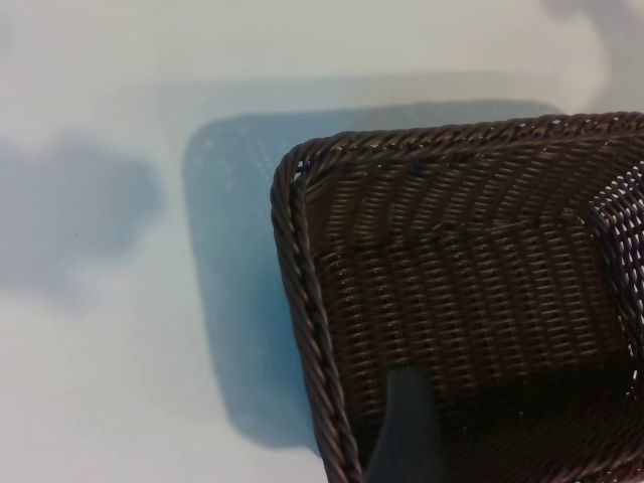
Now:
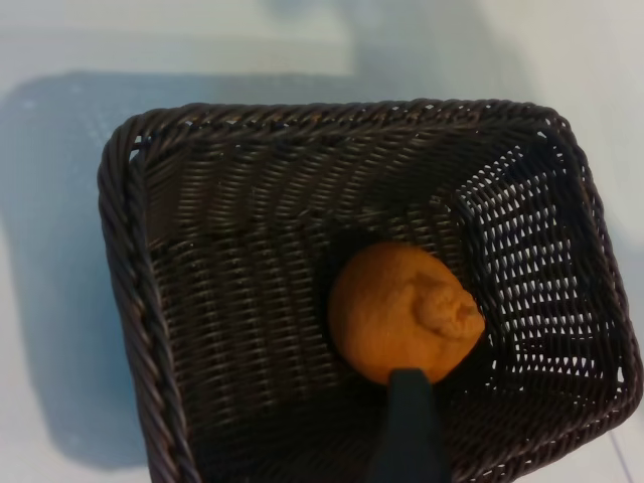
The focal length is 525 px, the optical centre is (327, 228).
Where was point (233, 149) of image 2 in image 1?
[376, 169]
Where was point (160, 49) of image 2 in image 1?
[310, 92]
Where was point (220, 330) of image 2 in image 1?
[365, 331]
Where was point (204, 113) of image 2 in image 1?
[352, 139]
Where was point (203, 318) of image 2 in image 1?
[350, 320]
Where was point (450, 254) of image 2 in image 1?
[585, 264]
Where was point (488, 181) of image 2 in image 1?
[622, 192]
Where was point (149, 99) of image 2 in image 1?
[302, 133]
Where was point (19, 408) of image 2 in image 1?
[208, 386]
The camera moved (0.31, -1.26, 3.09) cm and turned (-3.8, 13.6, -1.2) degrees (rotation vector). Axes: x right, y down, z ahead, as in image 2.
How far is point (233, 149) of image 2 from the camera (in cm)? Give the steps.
Same point in image 1: (376, 169)
Lens distortion: small
Corrected for the turn = (376, 169) rotated by (3.8, -13.6, 1.2) degrees = (252, 133)
Parallax in x = 252 - 233 = 19 px
Pixels from centre = 252 - 327 = -75 px
Depth = (focal length * move right - pixels from centre * move ahead) / parallax = (525 * 0.31 - (-75) * 3.09) / 19 = (162.75 - (-231.75)) / 19 = 394.5 / 19 = 20.8 cm
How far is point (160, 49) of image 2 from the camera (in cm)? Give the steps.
Same point in image 1: (310, 92)
Lens distortion: small
Corrected for the turn = (310, 92) rotated by (3.8, -13.6, 1.2) degrees = (184, 47)
Parallax in x = 184 - 160 = 24 px
Pixels from centre = 184 - 327 = -143 px
Depth = (focal length * move right - pixels from centre * move ahead) / parallax = (525 * 0.31 - (-143) * 3.09) / 24 = (162.75 - (-441.87)) / 24 = 604.62 / 24 = 25.2 cm
